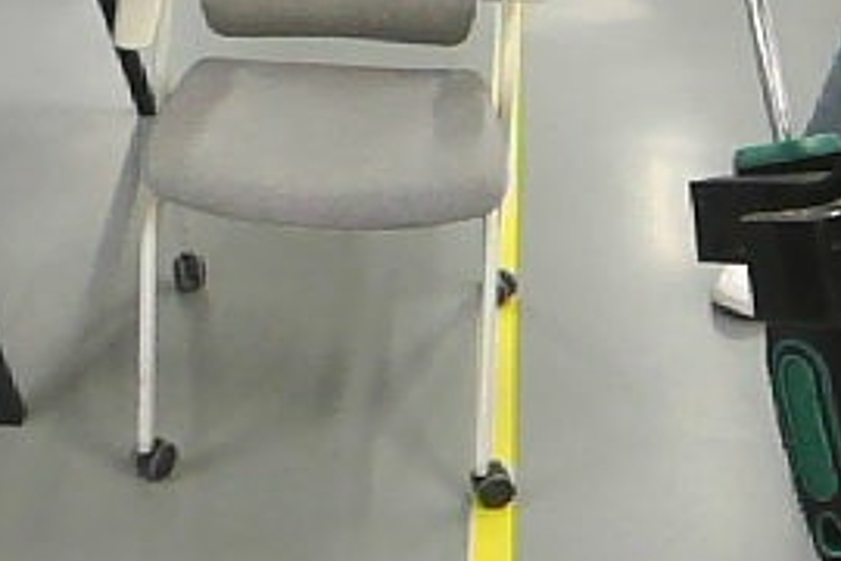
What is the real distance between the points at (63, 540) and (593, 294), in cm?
94.6
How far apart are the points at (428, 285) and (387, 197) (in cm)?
77.1
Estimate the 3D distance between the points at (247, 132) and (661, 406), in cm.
72.5
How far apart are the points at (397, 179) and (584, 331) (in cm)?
58.9
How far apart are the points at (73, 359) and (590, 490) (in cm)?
77.5
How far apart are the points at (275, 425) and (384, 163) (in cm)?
46.5
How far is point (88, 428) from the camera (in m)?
2.139
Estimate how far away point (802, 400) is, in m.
0.369
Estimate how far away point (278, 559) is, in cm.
192.9
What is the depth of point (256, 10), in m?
2.240
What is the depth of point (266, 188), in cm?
189.7
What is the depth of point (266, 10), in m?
2.241
